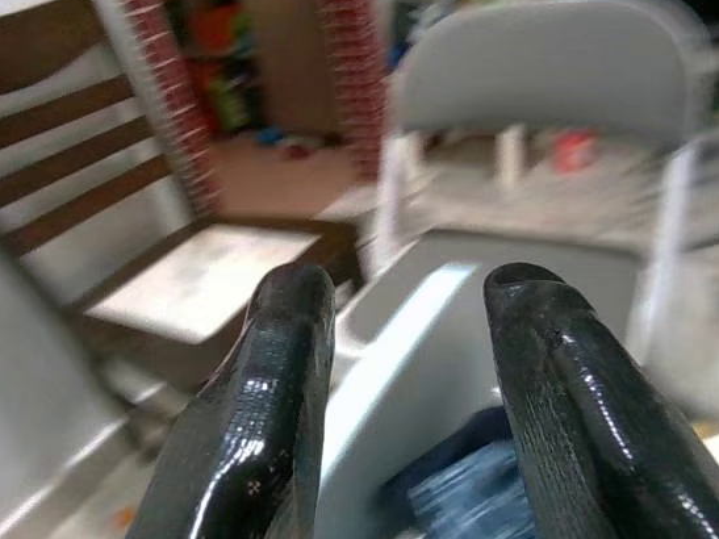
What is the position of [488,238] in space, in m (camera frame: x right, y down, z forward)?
(0.218, -0.051, 0.885)

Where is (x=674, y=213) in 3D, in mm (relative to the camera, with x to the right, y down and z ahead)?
(402, -71, 657)

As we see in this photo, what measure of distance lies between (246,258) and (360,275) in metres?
0.204

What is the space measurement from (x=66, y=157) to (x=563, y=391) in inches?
42.45

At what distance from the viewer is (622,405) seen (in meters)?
0.059

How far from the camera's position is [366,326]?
0.742 m

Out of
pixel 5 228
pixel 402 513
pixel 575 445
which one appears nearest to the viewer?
pixel 575 445

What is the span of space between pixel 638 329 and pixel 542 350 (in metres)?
0.647

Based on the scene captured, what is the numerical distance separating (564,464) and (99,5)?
114.5 cm

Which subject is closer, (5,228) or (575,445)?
(575,445)

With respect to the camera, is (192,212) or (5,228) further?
(192,212)

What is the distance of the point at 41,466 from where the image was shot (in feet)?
3.402

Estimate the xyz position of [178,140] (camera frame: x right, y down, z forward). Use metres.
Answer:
(-0.410, -0.294, 1.231)

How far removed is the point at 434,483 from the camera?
0.293m

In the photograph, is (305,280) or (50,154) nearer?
(305,280)

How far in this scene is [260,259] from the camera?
0.932m

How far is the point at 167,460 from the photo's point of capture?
0.061 metres

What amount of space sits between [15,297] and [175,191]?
0.350 metres

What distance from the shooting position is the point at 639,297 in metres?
0.689

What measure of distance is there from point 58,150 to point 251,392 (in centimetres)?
109.4

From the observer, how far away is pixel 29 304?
3.217 feet

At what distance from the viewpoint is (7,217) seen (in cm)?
90.7

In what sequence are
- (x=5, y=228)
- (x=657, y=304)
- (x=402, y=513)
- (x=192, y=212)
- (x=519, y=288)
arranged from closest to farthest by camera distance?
(x=519, y=288) < (x=402, y=513) < (x=657, y=304) < (x=5, y=228) < (x=192, y=212)
